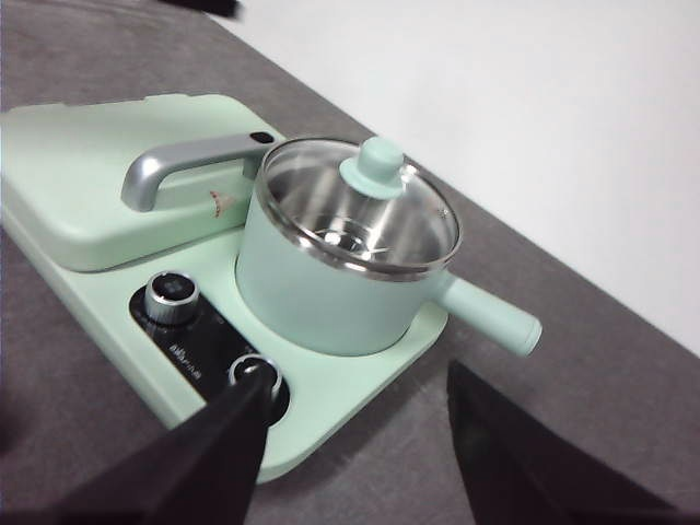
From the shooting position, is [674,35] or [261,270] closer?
[261,270]

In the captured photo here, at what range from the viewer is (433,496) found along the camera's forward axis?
1.205 feet

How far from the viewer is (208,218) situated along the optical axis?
0.395m

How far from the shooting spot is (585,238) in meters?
0.692

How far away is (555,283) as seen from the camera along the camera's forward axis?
2.180 feet

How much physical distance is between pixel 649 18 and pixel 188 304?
1.965 ft

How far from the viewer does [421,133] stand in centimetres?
79.5

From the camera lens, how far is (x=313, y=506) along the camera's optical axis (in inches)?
13.00

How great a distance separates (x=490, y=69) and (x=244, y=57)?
440 mm

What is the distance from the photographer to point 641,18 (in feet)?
1.891

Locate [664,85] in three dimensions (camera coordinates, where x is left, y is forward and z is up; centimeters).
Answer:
(-36.1, 58.4, 20.7)

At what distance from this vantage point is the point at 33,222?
334 millimetres

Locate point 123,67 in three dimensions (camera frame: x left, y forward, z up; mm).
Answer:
(334, 702, 275)

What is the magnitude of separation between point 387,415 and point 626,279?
44.5 cm

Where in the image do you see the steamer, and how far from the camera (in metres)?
(327, 289), 0.320 metres

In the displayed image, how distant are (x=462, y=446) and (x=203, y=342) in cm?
25.4

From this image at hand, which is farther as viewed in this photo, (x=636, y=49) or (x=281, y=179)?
(x=636, y=49)

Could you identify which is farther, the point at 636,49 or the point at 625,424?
the point at 636,49
